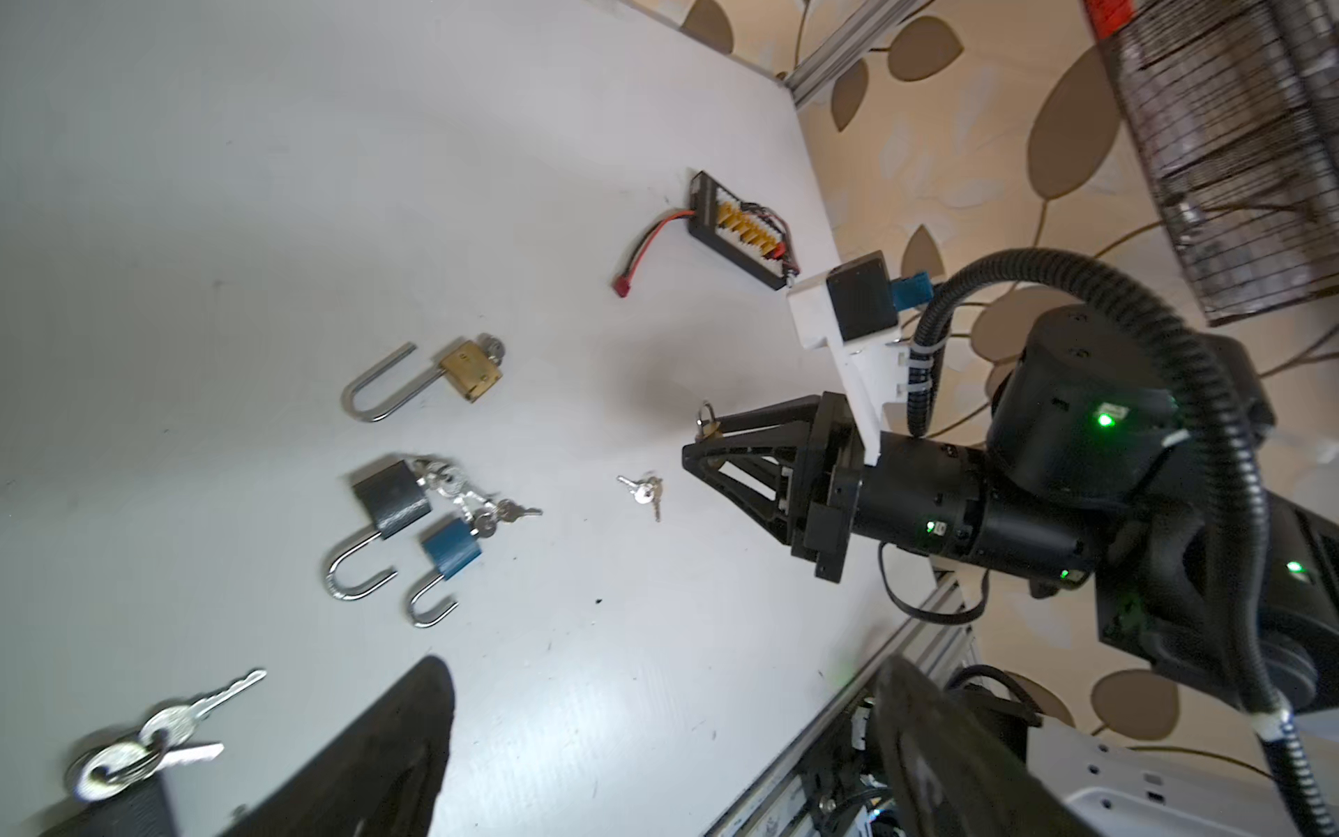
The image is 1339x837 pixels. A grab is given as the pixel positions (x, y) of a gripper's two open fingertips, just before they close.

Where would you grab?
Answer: [[448, 333], [506, 399]]

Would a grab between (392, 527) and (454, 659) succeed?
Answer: No

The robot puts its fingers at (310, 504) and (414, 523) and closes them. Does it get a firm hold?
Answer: No

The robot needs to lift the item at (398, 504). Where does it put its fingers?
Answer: [[351, 465], [398, 555]]

